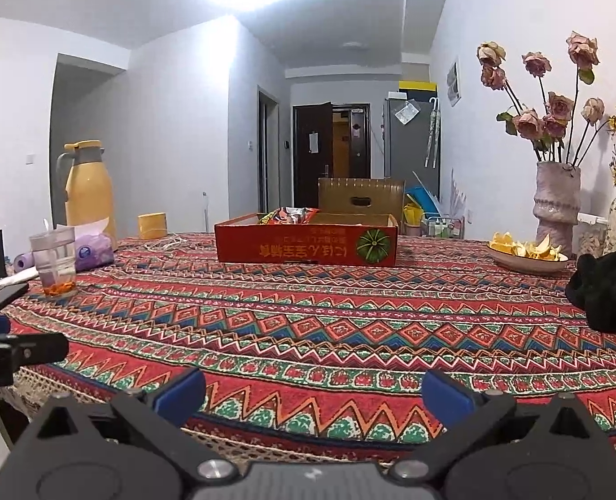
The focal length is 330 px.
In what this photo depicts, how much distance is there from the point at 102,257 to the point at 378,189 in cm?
119.8

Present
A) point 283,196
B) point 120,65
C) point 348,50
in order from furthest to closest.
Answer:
point 283,196 > point 348,50 > point 120,65

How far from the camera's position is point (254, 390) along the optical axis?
22.0 cm

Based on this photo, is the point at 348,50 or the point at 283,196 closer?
the point at 348,50

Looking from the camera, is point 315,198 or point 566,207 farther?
point 315,198

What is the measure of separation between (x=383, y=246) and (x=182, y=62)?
11.229 ft

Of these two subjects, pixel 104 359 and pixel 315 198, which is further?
pixel 315 198

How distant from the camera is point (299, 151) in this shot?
5.073m

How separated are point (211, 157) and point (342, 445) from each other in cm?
322.2

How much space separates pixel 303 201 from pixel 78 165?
14.959ft

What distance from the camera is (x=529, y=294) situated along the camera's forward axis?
1.325 ft

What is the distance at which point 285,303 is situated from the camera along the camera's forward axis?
15.63 inches

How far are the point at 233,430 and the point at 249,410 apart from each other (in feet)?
0.065

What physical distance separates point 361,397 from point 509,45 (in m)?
1.569

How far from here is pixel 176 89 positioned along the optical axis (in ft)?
9.844

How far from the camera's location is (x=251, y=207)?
3742 mm

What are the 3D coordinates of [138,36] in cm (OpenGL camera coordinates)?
(-185.6, 245.0, -279.7)

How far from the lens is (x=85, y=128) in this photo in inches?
130.39

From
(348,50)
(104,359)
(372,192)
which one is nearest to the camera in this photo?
(104,359)

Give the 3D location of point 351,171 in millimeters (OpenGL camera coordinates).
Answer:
(649, 1212, -5005)

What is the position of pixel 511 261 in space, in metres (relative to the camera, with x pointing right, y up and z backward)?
(0.367, -0.011, -0.525)

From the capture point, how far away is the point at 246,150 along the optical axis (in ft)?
11.413

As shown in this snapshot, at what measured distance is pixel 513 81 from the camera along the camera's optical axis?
43.51 inches
